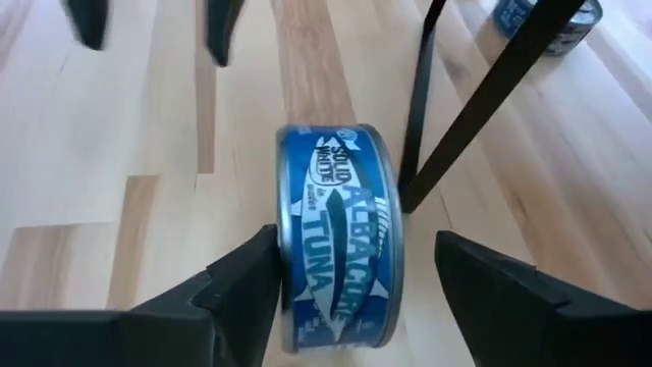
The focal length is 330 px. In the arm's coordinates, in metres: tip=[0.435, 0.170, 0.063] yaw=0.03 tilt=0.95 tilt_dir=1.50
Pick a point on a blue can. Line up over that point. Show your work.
Blue can: at (336, 240)
Where the gripper would land: (363, 242)
Error right in the picture ~ -0.012 m
Error up in the picture ~ -0.008 m
Picture right, in the arm's axes = (cos(yaw), sin(yaw)) = (cos(0.03), sin(0.03)) = (1.000, 0.030)
Picture up, in the arm's axes = (-sin(yaw), cos(yaw)) = (-0.030, 1.000)
Move = error right * picture right + error up * picture up = -0.012 * (1.000, 0.030) + (-0.008) * (-0.030, 1.000) = (-0.012, -0.008) m
New position = tip + move = (0.435, 0.170) + (-0.012, -0.008) = (0.423, 0.162) m
Distance to move = sqrt((-0.012)**2 + (-0.008)**2) = 0.014 m
Lined up to begin with (within 0.02 m)? 0.014 < 0.02, so yes
